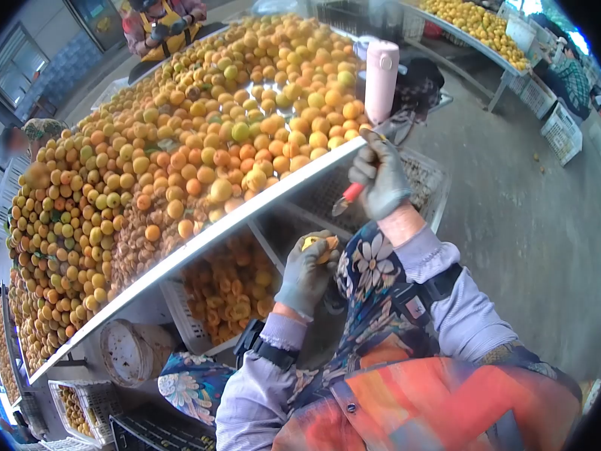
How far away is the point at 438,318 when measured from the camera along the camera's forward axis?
0.268 meters

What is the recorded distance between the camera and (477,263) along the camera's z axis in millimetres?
754

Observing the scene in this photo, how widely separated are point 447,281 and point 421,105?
1.396ft

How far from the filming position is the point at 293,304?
30.7 centimetres

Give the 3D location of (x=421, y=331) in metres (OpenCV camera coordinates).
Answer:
(0.227, 0.193, 0.354)

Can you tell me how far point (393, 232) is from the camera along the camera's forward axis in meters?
0.296

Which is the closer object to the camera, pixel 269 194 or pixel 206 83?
pixel 269 194

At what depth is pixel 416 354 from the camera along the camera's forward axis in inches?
13.30

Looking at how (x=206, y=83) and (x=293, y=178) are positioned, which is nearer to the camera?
(x=293, y=178)

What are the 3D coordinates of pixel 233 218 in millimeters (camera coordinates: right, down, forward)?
(-126, -14, 423)

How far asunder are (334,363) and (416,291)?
23.1 cm

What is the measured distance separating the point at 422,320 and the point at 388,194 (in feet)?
0.600

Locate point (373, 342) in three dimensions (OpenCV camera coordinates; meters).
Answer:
(0.132, 0.206, 0.359)

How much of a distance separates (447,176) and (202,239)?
693mm

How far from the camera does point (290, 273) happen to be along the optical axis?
0.338 m

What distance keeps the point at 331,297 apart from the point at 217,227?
1.284 feet

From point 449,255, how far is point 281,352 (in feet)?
0.876

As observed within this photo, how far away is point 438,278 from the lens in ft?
0.851

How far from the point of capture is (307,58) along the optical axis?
0.602m

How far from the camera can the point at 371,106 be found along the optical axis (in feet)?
1.479
